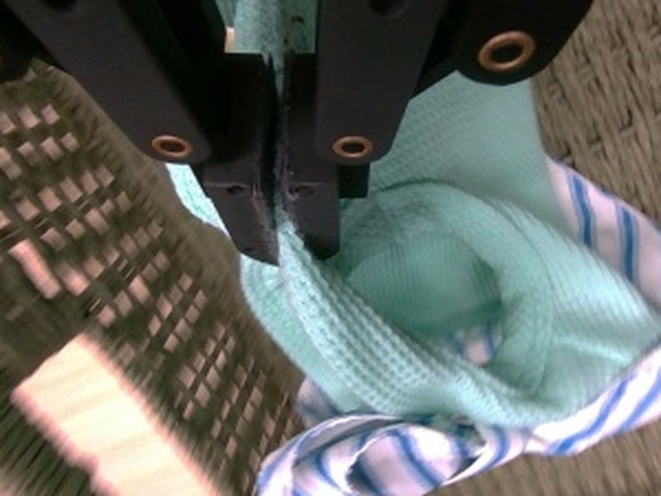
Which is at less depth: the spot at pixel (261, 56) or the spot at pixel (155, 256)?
spot at pixel (261, 56)
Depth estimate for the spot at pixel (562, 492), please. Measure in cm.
22.5
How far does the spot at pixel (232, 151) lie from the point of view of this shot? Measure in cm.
8.0
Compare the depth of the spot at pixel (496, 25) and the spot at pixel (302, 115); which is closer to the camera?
spot at pixel (496, 25)
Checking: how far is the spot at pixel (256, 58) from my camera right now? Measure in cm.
8.3
